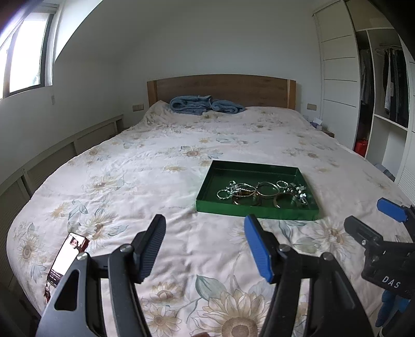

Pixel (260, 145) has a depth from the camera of 758 mm.
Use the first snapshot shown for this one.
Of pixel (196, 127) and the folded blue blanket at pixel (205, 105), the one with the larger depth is the folded blue blanket at pixel (205, 105).
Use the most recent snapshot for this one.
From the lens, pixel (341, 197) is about 355 mm away.
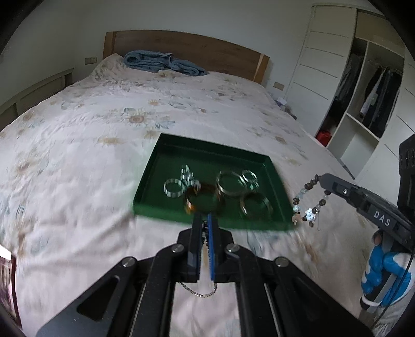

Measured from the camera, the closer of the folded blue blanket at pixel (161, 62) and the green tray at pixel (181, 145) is the green tray.
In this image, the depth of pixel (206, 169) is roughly 365 mm.
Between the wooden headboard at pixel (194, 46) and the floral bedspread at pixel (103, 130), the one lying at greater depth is the wooden headboard.
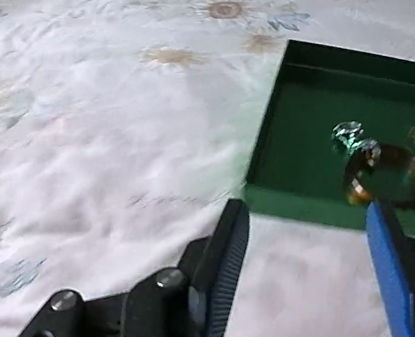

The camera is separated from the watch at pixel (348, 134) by 316 mm.
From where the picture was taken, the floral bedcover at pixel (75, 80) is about 420 mm away.
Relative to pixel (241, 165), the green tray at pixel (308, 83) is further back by 72 mm.
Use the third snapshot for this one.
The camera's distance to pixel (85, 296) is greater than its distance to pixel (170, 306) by 169 mm.
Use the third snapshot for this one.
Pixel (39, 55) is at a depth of 469 mm.
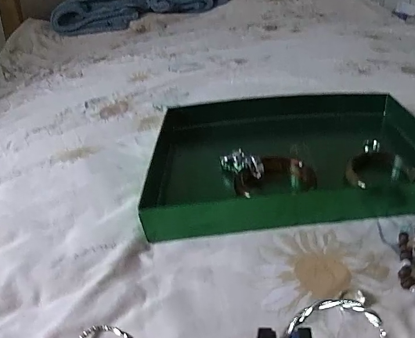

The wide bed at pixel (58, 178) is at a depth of 425 mm.
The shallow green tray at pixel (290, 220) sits 280 mm from the camera.
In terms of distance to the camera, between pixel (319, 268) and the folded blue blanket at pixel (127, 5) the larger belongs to the folded blue blanket at pixel (127, 5).
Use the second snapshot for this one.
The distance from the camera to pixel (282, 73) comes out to 1610 mm.
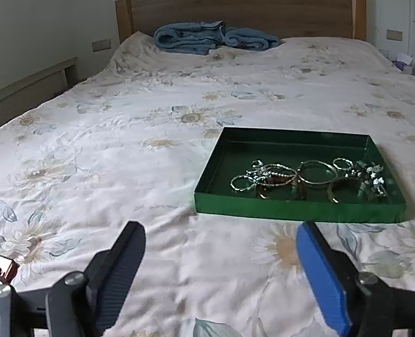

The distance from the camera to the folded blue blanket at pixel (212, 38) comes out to 1443 mm.
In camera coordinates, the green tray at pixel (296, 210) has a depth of 335 mm.
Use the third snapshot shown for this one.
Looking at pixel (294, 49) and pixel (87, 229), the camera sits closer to pixel (87, 229).
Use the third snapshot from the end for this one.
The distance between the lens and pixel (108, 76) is 419 mm.
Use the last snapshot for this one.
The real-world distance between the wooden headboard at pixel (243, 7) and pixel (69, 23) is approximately 1397 mm.
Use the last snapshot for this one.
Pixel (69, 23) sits 1760 mm from the camera.
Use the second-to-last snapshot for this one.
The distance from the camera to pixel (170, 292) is 247 mm.
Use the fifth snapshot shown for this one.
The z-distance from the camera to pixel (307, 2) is 1527 mm.
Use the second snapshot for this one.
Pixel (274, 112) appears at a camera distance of 987 mm.
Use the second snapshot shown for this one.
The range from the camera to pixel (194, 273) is 66 mm.
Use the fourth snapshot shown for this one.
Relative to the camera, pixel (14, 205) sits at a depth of 395 mm.
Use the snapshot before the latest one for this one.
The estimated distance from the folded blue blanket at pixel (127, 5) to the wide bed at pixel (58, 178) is 1183 mm.
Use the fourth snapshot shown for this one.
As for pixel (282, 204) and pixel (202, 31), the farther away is pixel (202, 31).
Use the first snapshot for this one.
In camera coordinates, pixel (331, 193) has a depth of 378 mm.
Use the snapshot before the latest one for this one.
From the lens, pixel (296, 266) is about 244 mm away.
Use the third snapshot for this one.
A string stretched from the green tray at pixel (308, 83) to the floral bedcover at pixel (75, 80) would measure 279 mm.
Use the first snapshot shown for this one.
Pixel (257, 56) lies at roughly 1472 mm from the camera.
